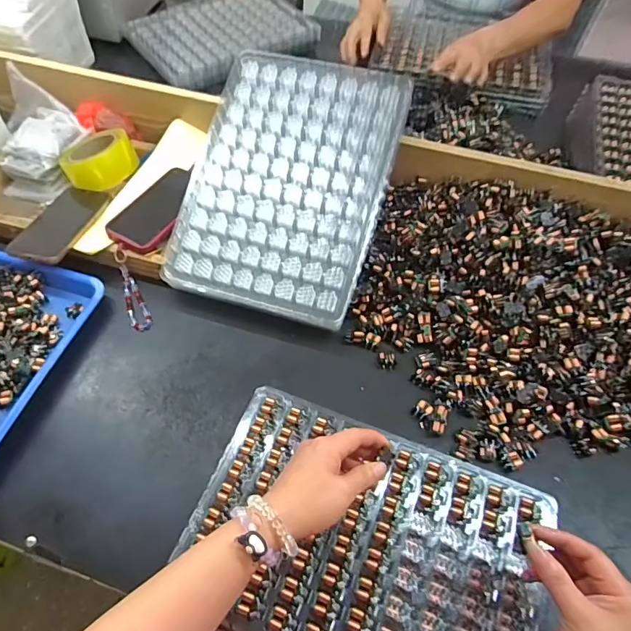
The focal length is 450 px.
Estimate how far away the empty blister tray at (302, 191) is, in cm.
60.5
